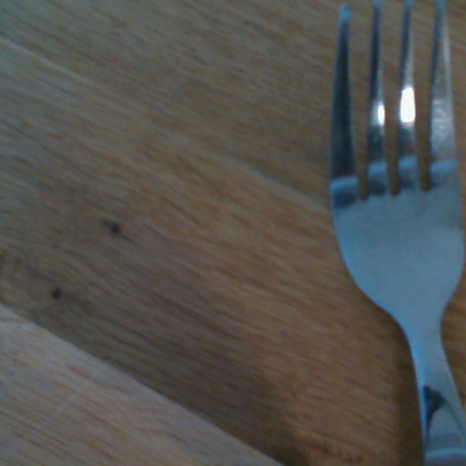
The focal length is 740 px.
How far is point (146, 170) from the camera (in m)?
0.17
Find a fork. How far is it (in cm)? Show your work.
Position in the image: (399, 240)
Opposite edges: (337, 238), (463, 228)
Size in the image = √((463 - 337)² + (238 - 228)²) = 126 px
Physical size ≈ 2.8 cm
Depth = focal length · physical size / size in the image = 740 · 2.8 / 126 = 16.4 cm
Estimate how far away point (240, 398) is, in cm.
15.8
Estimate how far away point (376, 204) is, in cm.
16.6
